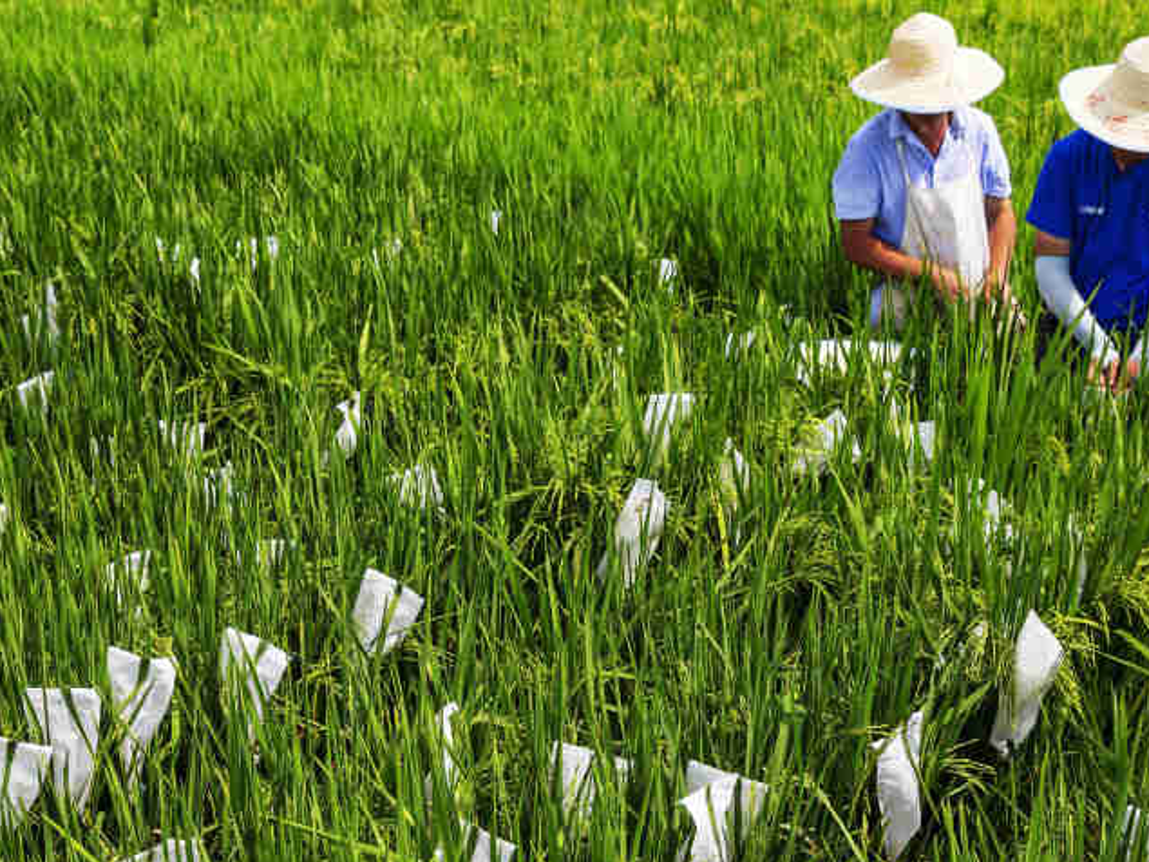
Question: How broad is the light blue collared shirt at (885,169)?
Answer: 0.40 m.

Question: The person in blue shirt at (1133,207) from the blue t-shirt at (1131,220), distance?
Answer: 0.03 m.

